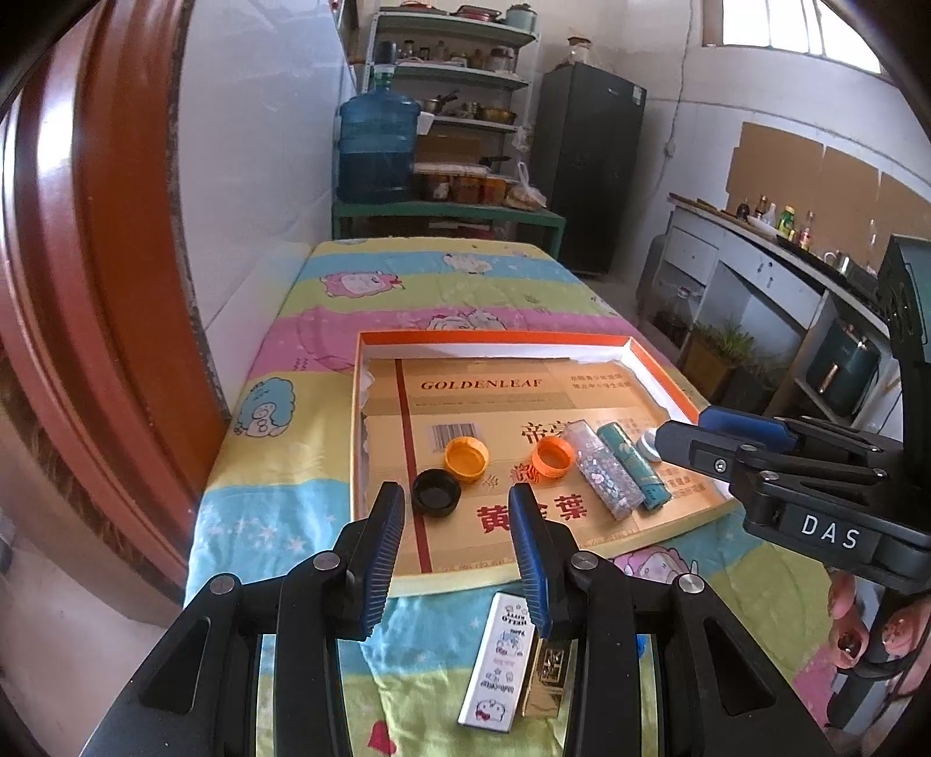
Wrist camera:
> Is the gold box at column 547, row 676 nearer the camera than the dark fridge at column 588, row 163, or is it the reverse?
The gold box.
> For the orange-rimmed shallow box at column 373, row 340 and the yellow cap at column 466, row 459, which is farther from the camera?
The orange-rimmed shallow box.
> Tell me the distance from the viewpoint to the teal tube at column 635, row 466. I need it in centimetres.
24.9 centimetres.
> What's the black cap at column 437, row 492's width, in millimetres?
30 millimetres.
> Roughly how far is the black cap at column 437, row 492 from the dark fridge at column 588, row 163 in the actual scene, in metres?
2.336 metres.
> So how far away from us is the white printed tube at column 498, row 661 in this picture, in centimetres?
14.2 centimetres.
